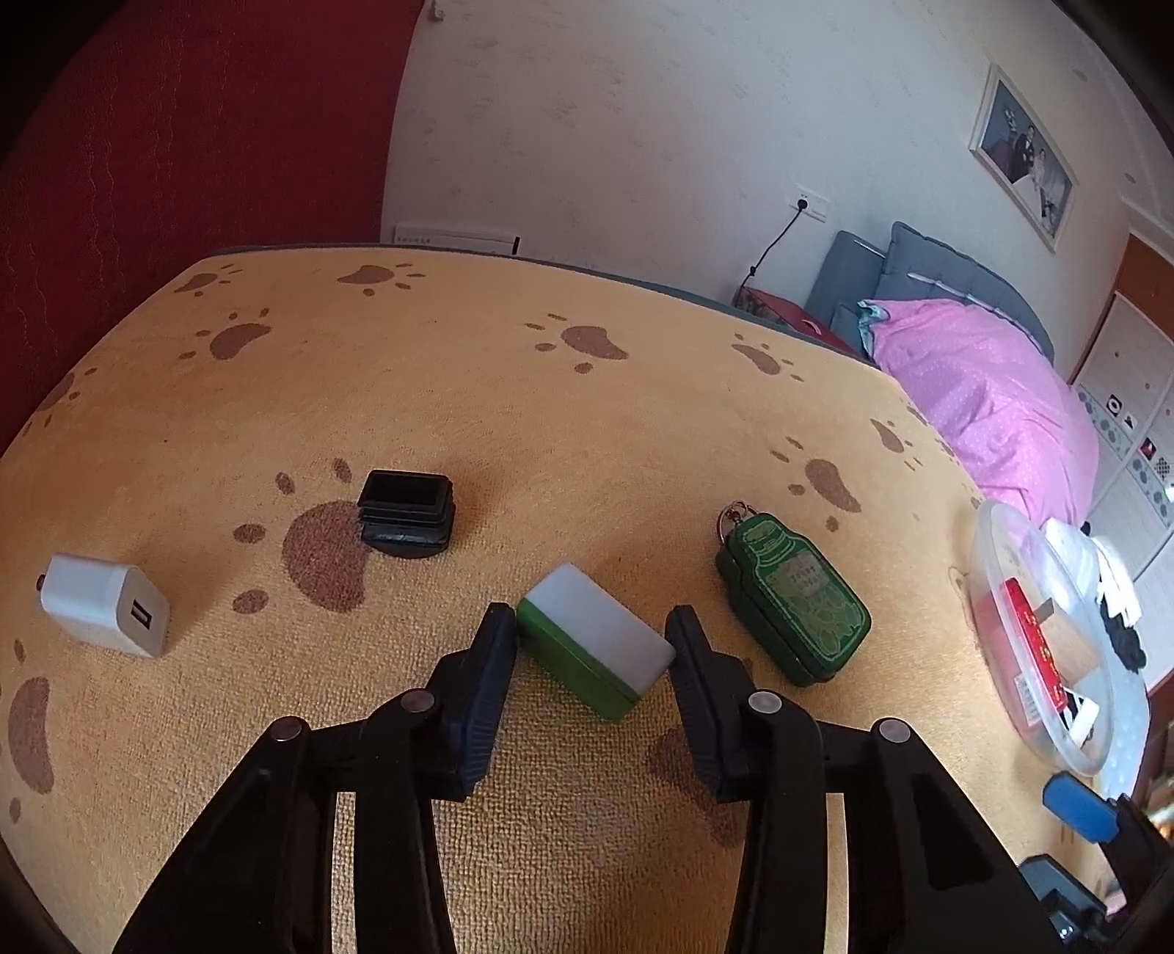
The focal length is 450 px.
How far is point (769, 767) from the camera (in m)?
0.062
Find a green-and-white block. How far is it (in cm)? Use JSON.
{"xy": [588, 641], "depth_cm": 10.5}
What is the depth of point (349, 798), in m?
0.086
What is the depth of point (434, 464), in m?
0.169
